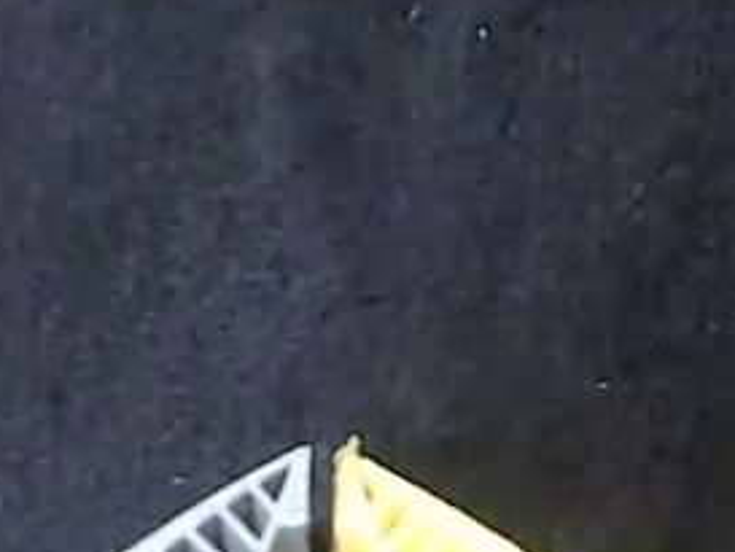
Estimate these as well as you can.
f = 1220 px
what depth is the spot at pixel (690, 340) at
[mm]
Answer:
135 mm
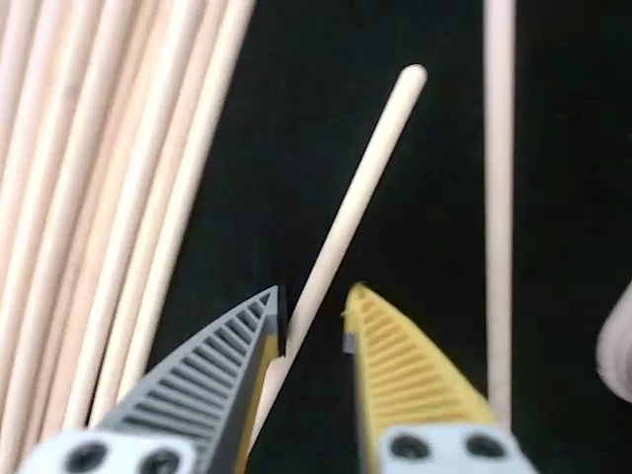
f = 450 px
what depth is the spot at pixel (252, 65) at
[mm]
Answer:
130 mm
